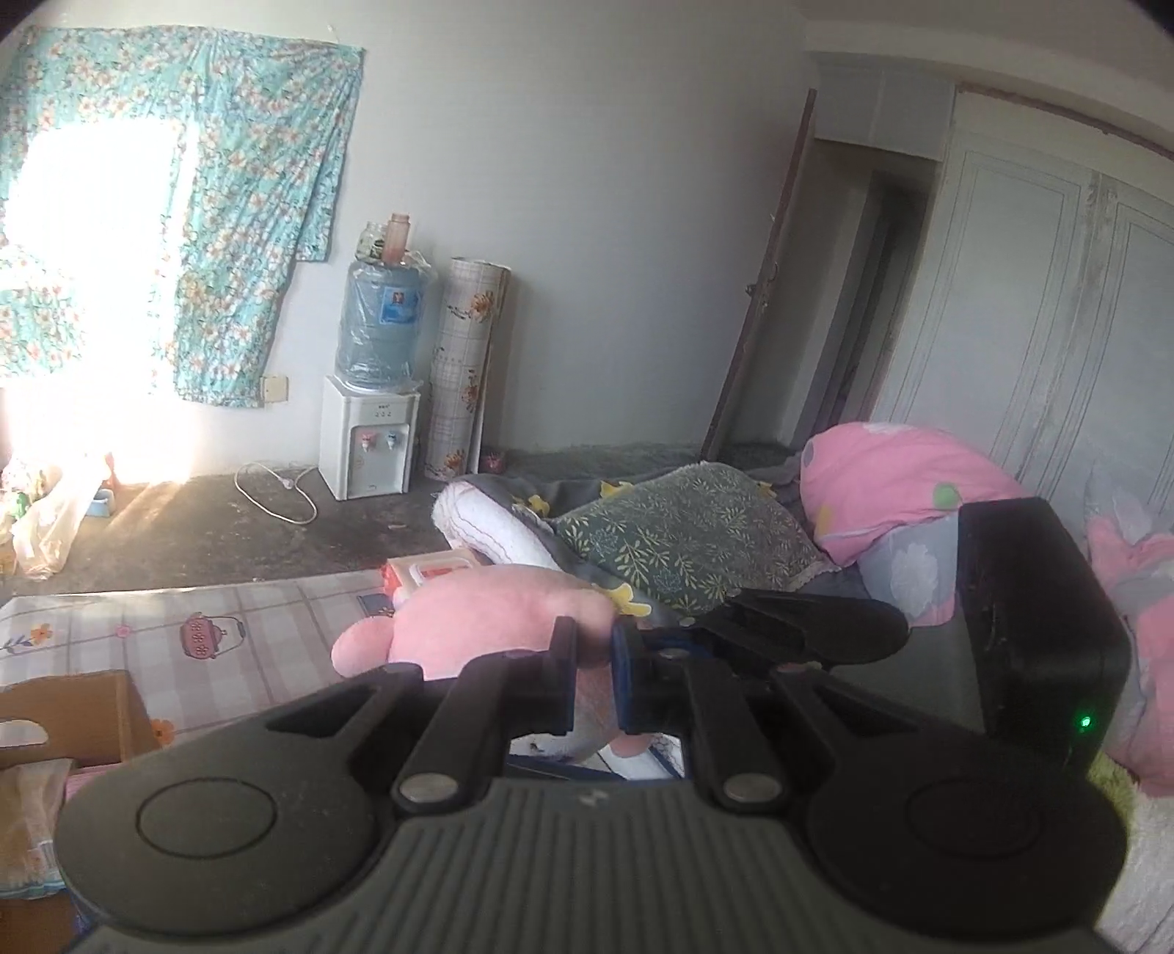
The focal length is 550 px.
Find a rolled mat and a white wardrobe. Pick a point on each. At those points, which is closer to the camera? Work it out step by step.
Rolled mat: at (466, 366), depth ≈ 179.0 cm
White wardrobe: at (1041, 307), depth ≈ 162.6 cm
Comparison: 162.6 < 179.0
Closer: white wardrobe
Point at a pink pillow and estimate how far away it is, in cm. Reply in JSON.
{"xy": [894, 477], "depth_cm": 79.1}
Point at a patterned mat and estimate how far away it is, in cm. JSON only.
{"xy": [145, 644], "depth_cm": 41.2}
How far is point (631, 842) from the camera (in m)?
0.052
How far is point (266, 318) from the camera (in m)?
1.425
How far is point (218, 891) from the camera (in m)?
0.036
